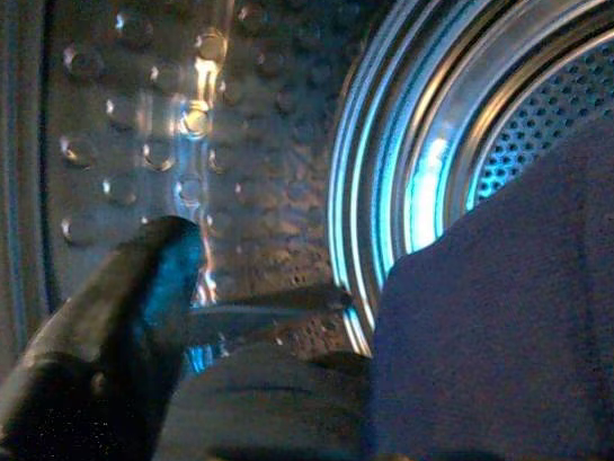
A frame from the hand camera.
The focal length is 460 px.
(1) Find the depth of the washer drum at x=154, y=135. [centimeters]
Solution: Around 34.8 cm.
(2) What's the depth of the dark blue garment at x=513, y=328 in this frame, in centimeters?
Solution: Maybe 8.2 cm.
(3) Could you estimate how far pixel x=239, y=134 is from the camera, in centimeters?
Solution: It's about 43.9 cm away.
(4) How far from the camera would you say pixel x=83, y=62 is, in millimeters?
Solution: Approximately 286 mm.
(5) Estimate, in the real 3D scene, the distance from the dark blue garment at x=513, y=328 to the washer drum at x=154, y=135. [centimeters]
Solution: Somewhere around 32.1 cm.
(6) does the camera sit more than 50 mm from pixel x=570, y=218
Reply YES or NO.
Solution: YES.
